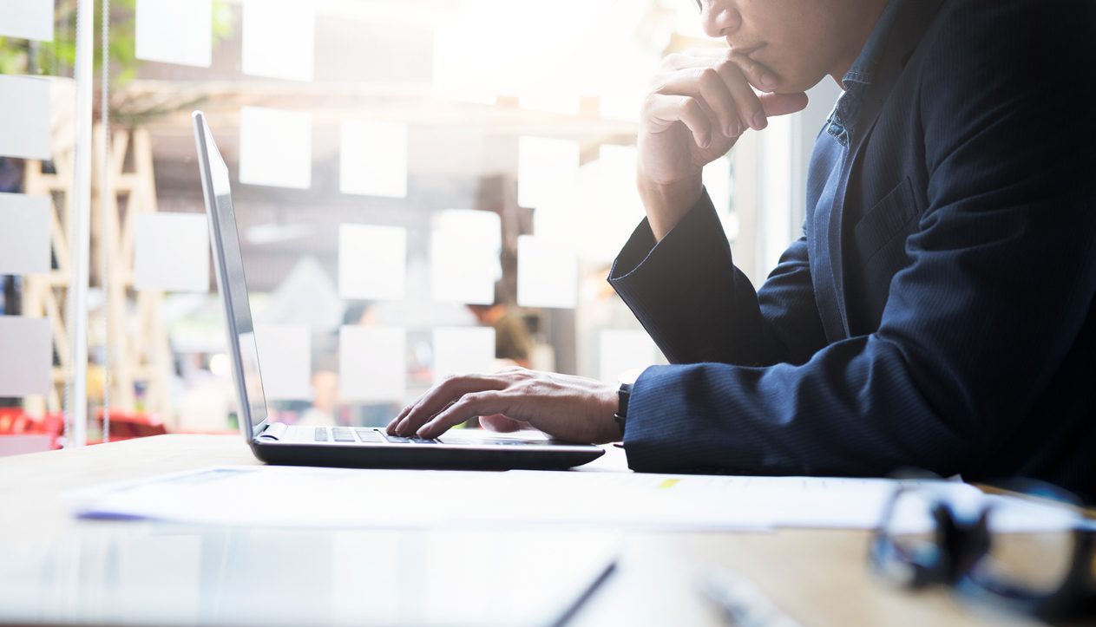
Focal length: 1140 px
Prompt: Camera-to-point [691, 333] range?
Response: Approximately 1031 mm.

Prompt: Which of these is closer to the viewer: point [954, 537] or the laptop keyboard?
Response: Point [954, 537].

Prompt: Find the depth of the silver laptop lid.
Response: Approximately 797 mm.

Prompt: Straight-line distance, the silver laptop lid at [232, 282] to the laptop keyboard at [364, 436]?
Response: Approximately 147 mm.

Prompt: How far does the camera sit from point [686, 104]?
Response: Approximately 956 mm.

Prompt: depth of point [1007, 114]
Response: Approximately 751 mm.

